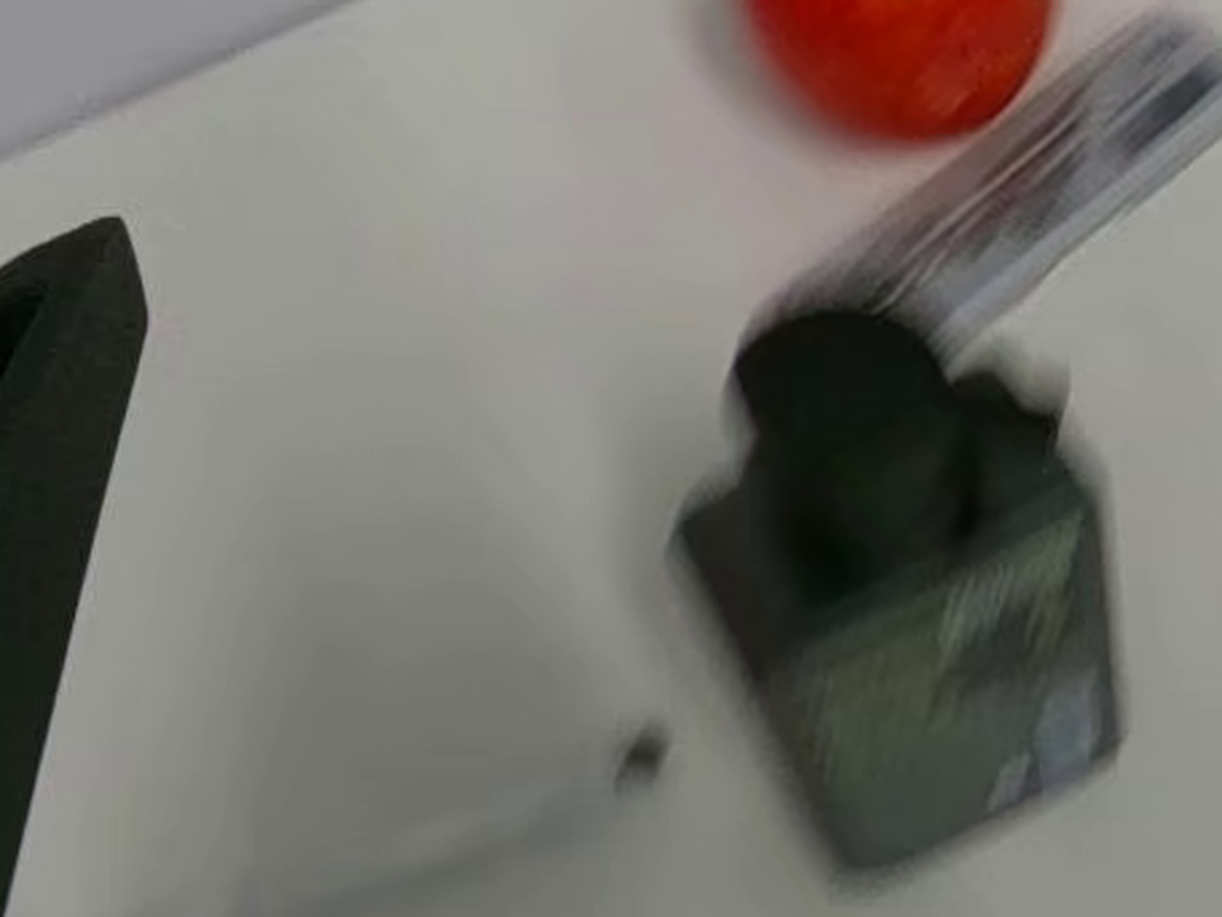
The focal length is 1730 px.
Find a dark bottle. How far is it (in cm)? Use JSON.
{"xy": [901, 559], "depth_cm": 26.0}
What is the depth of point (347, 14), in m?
0.54
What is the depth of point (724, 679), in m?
0.37
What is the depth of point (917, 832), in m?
0.32
